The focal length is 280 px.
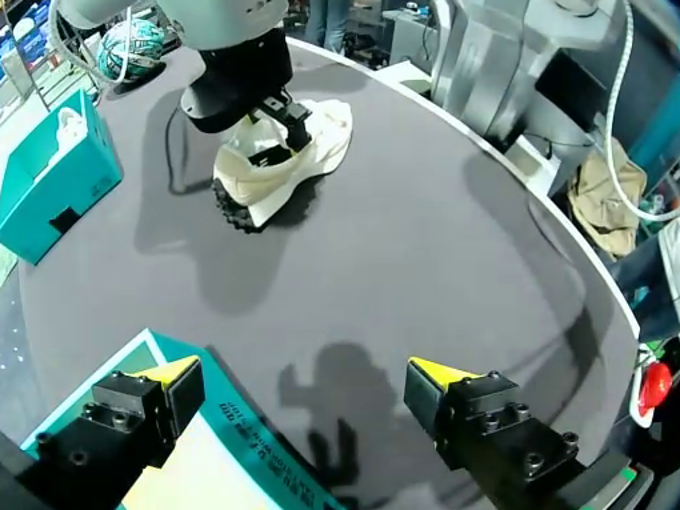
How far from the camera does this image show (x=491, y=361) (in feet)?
1.089

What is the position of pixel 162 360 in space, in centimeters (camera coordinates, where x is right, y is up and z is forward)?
(-14.0, -8.4, 18.1)

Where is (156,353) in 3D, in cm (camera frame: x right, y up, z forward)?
(-14.7, -8.0, 18.3)

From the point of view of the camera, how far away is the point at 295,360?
12.73 inches

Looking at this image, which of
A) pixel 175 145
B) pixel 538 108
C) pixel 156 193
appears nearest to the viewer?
pixel 156 193

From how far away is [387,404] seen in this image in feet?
1.004

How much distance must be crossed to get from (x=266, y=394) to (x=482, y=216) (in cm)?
42.4

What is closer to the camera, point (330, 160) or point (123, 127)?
point (330, 160)

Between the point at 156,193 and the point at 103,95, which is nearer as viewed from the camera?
the point at 156,193

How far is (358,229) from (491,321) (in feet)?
0.780

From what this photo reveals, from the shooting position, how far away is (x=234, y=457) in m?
0.159

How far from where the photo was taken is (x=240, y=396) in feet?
0.970

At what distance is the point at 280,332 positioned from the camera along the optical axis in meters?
0.337

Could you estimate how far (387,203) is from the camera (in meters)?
0.429

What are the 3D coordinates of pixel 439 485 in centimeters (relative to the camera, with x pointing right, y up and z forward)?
(13.7, -29.5, 25.7)

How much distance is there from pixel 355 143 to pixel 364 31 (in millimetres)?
2740

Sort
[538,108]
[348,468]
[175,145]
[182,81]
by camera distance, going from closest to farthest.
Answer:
[348,468] < [175,145] < [182,81] < [538,108]

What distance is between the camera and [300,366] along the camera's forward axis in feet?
1.050

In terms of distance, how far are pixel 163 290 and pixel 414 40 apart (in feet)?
4.551

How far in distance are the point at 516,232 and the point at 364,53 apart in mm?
2493

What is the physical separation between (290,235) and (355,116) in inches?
11.75

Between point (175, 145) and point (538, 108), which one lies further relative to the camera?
point (538, 108)

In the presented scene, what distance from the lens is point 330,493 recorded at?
251mm
